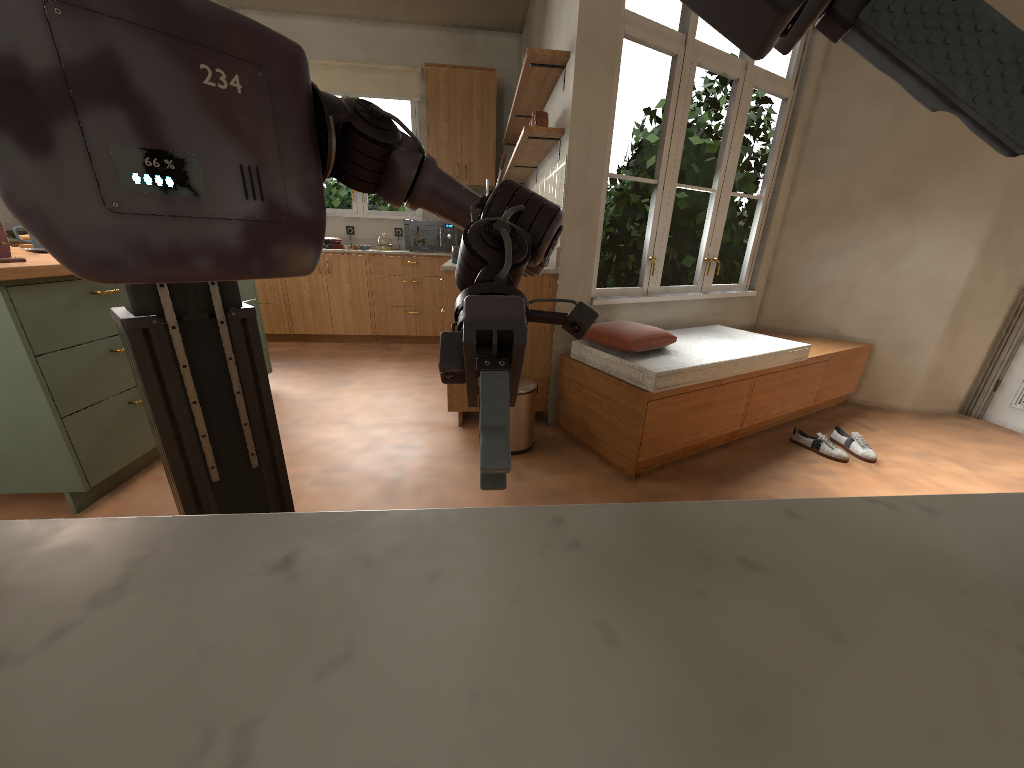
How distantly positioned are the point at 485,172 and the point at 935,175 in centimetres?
323.0

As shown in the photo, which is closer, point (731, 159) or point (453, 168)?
point (731, 159)

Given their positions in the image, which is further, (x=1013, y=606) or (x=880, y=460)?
(x=880, y=460)

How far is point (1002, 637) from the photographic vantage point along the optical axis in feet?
0.447

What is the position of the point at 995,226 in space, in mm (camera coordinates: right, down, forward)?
(2869, -935, 2254)

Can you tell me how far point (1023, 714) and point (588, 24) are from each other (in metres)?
2.250

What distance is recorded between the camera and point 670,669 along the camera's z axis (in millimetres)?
122

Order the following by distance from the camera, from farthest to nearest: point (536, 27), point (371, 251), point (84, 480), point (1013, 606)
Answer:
1. point (371, 251)
2. point (536, 27)
3. point (84, 480)
4. point (1013, 606)

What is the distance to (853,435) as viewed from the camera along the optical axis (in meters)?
2.110

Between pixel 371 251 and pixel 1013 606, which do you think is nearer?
pixel 1013 606

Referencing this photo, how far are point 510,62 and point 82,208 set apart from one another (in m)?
4.413

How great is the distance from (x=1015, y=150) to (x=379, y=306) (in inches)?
156.65

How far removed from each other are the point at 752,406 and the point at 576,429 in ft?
3.270

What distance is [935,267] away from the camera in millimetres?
2423

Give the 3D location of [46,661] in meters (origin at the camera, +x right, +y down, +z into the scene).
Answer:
(-0.144, 0.086, 0.118)

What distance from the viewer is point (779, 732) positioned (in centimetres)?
10.7

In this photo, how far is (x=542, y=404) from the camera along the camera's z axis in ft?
7.352

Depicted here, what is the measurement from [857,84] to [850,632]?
11.868 feet

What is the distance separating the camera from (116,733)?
0.101 metres

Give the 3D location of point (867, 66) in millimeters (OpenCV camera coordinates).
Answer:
(2189, -1955, 2338)

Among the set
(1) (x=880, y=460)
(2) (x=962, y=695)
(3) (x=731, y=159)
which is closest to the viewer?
(2) (x=962, y=695)

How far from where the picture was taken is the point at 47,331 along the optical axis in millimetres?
1299

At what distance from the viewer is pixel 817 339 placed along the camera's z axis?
9.046 ft
